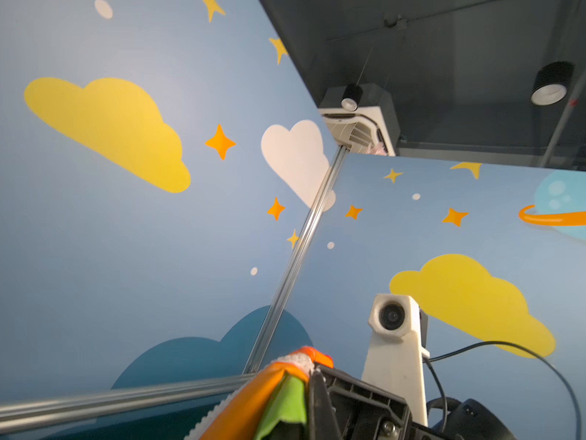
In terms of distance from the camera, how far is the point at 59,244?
407 mm

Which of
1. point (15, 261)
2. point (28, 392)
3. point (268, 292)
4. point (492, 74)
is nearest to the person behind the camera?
point (15, 261)

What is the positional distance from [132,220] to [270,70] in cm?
44.9

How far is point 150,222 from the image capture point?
502 mm

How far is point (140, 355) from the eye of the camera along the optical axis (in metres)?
0.537

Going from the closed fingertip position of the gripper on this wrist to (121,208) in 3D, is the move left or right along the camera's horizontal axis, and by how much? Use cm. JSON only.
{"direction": "left", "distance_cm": 31.2}

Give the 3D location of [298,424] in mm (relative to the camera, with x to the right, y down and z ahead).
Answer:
(2, 51, 62)

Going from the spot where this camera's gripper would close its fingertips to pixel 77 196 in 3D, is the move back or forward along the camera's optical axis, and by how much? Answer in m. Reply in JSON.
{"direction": "forward", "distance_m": 0.325}

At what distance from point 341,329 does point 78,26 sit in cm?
78.7

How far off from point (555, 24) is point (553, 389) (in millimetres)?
2002

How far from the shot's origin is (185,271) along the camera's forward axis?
578mm

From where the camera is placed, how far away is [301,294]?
32.31 inches

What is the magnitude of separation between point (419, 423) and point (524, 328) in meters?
0.555

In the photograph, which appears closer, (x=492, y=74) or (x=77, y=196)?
(x=77, y=196)

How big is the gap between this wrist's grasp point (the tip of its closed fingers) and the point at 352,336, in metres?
0.674

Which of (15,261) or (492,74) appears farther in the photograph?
(492,74)

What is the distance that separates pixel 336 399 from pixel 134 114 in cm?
52.2

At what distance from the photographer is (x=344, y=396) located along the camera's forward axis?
123mm

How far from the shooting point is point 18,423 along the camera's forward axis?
0.363 metres

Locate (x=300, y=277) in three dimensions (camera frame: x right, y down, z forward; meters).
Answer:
(0.028, 0.194, 0.847)

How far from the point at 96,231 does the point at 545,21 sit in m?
2.381

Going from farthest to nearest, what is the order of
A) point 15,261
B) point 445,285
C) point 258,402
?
point 445,285
point 15,261
point 258,402

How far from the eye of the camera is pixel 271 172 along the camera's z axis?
2.335 feet

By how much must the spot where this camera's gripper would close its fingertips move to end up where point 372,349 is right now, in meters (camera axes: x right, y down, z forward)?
(0.063, 0.042, 0.104)

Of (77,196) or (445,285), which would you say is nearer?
(77,196)

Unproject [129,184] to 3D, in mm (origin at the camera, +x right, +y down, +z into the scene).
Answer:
(-294, -56, 465)

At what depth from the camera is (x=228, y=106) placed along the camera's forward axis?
1.892ft
